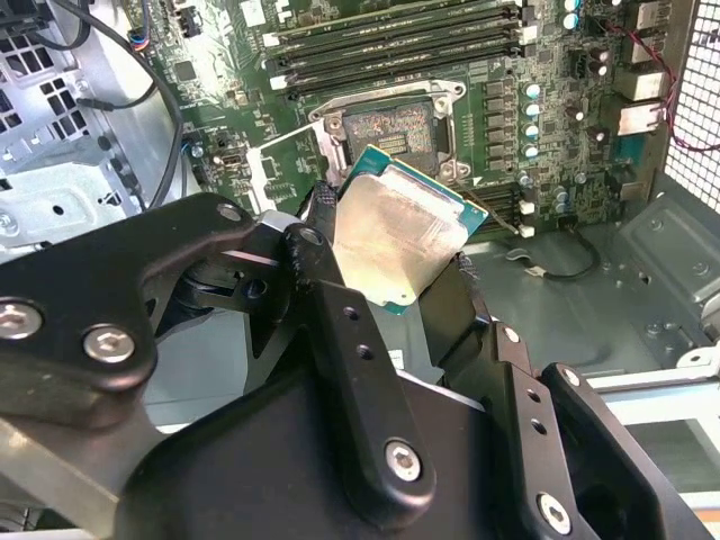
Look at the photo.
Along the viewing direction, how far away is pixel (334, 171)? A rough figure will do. 0.31 meters
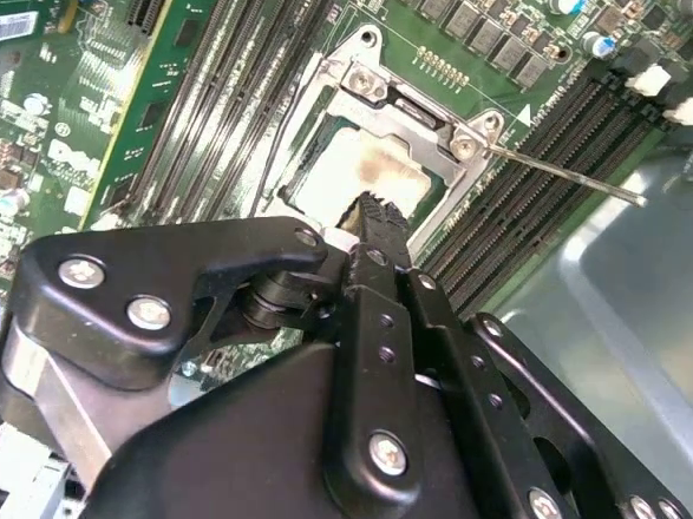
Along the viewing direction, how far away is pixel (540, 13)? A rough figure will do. 0.16 meters
